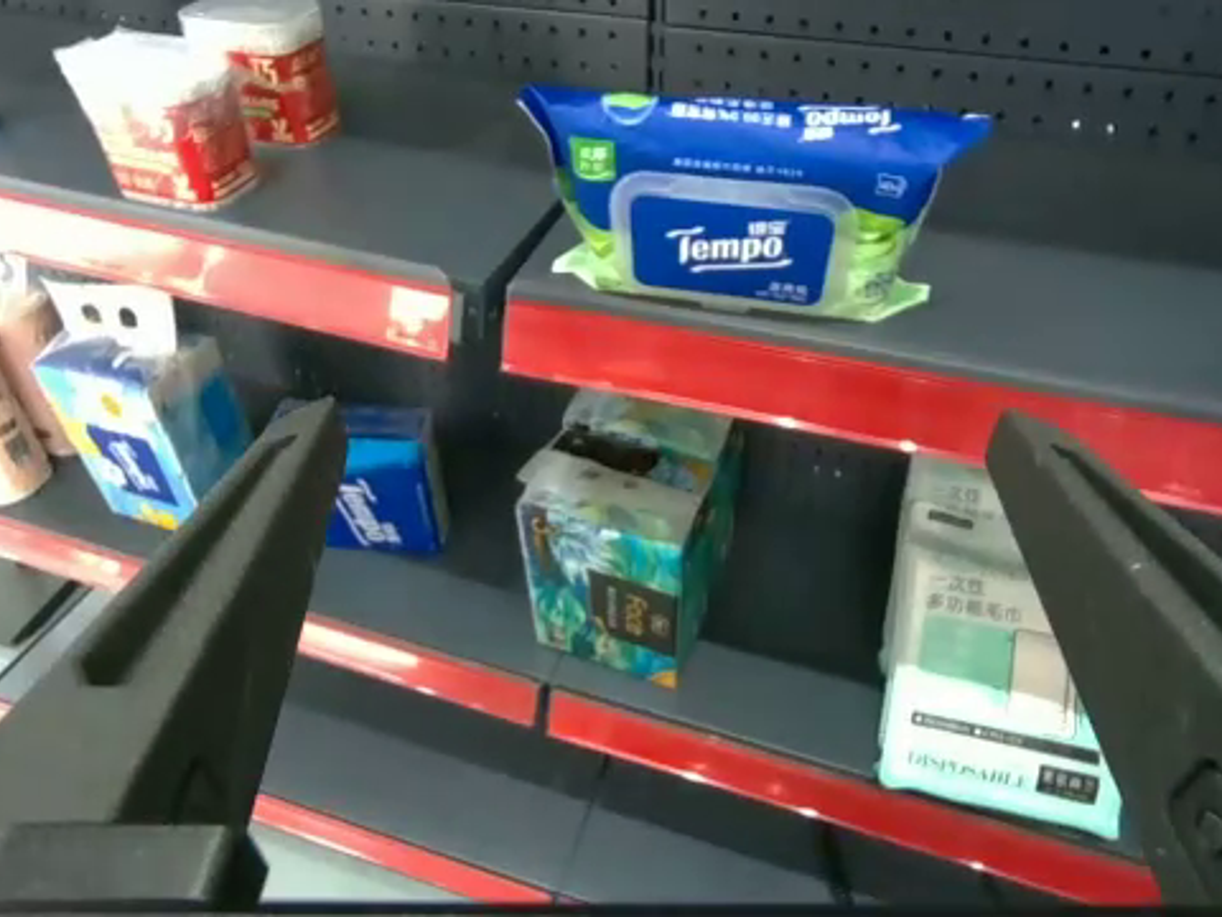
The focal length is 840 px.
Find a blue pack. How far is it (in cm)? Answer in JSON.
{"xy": [744, 202], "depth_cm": 36.5}
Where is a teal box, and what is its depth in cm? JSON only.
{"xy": [148, 411], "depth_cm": 68.5}
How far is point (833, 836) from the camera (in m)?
0.912
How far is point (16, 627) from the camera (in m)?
1.300
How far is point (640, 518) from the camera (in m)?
0.577
